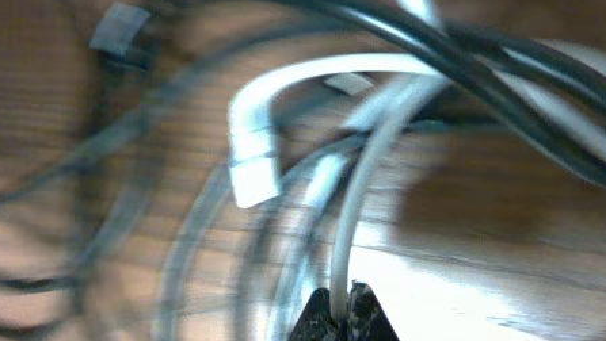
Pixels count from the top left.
deeper object, the spot at <429, 165> vs the spot at <29, 292>:
the spot at <29, 292>
the spot at <411, 333> camera distance:
4.8 inches
the spot at <309, 237> camera range:
5.1 inches
depth to the spot at <443, 121>:
4.3 inches
estimated 3D distance, the spot at <429, 165> to the spot at <309, 237>:
1.6 inches
depth at the spot at <221, 140>:
5.4 inches
the spot at <29, 292> → the spot at <221, 140> length:
4.4 inches
